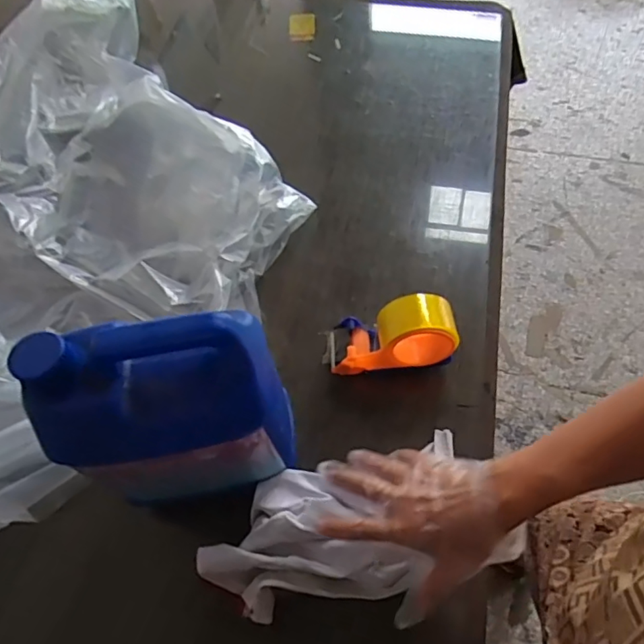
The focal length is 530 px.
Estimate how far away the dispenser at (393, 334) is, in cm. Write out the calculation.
Opposite edges: (325, 351), (460, 337)
Real size ≈ 16.6 cm
Size in the image = √((460 − 325)² + (351 − 337)²) = 136 px
Depth = focal length × real size ÷ size in the image = 530 × 16.6 ÷ 136 = 64.7 cm
